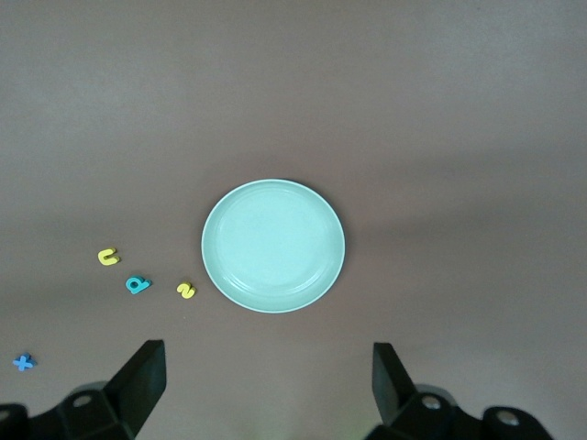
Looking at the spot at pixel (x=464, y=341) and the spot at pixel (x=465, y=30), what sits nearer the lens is the spot at pixel (x=465, y=30).
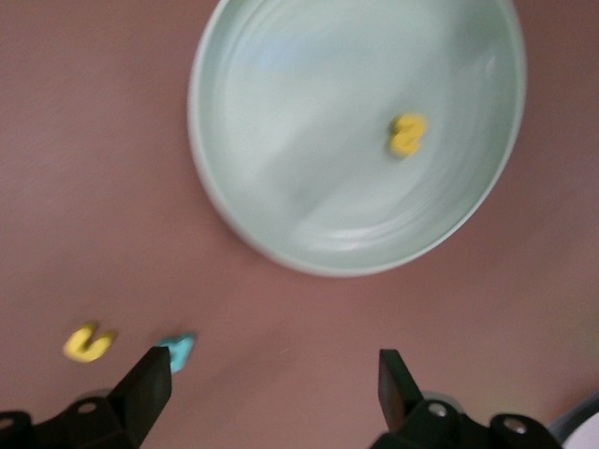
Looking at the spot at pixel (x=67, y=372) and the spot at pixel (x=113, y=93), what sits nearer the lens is the spot at pixel (x=113, y=93).
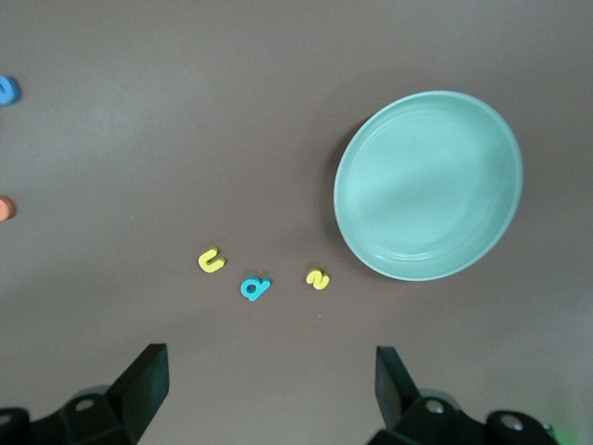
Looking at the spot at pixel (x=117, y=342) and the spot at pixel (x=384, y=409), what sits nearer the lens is the spot at pixel (x=384, y=409).
